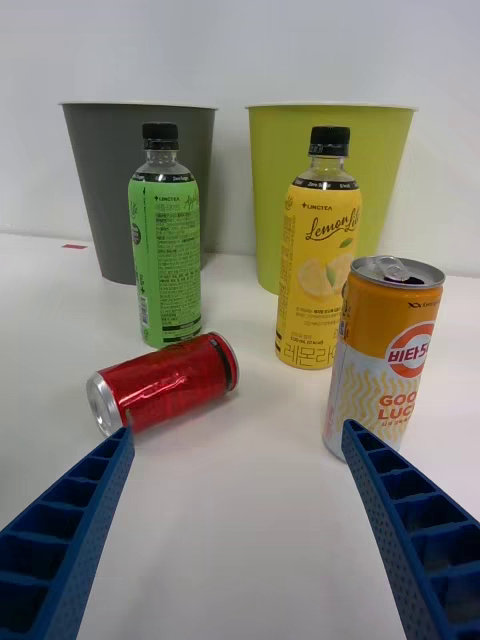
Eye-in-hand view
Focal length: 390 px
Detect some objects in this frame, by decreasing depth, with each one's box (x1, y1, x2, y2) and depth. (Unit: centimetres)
1. dark gray bin: [62, 102, 215, 284]; 44.1 cm
2. lime green bin: [248, 103, 416, 293]; 42.9 cm
3. green bottle: [128, 123, 201, 348]; 32.8 cm
4. yellow bottle: [275, 126, 362, 369]; 30.1 cm
5. red can: [87, 332, 239, 436]; 26.2 cm
6. orange and white can: [324, 256, 445, 459]; 20.7 cm

